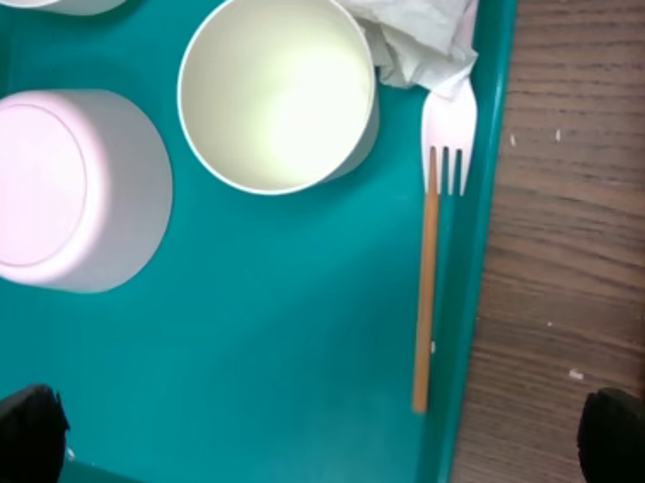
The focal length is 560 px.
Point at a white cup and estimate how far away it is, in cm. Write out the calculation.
Location: (62, 185)
Edge pixels: (61, 91), (61, 289)
Size in pixels = 289 − 91 = 198 px
Actual size ≈ 10.0 cm
Distance from the camera = focal length × actual size / size in pixels = 560 × 10.0 / 198 = 28.3 cm
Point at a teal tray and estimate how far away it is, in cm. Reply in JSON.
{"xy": [229, 367], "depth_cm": 29.7}
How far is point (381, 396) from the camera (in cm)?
27.7
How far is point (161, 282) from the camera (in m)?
0.308
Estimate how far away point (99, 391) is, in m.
0.318
